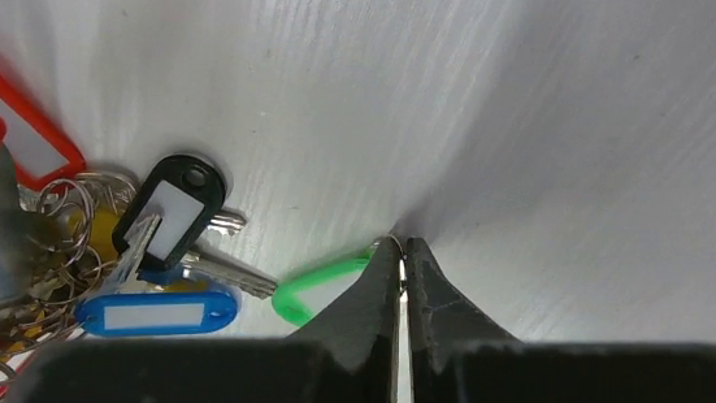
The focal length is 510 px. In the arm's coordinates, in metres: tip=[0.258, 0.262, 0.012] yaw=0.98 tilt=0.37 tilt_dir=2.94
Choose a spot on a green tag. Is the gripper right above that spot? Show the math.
Green tag: pixel (311, 284)
Spot straight below the gripper: (405, 241)
Gap right in the picture ≈ -0.032 m
Gap up in the picture ≈ -0.021 m
Picture right, in the arm's axes = (cos(yaw), sin(yaw)) = (cos(0.98), sin(0.98)) = (0.557, 0.830)
Picture up, in the arm's axes = (-sin(yaw), cos(yaw)) = (-0.830, 0.557)
Move = gap right · picture right + gap up · picture up = -0.032 · (0.557, 0.830) + (-0.021) · (-0.830, 0.557) = (0.000, -0.038) m
New position = tip + move = (0.258, 0.262) + (0.000, -0.038) = (0.258, 0.224) m
Distance to move = √(0.000² + (-0.038)²) = 0.038 m
Lined up (within 0.02 m)? 0.038 ≥ 0.02, so no
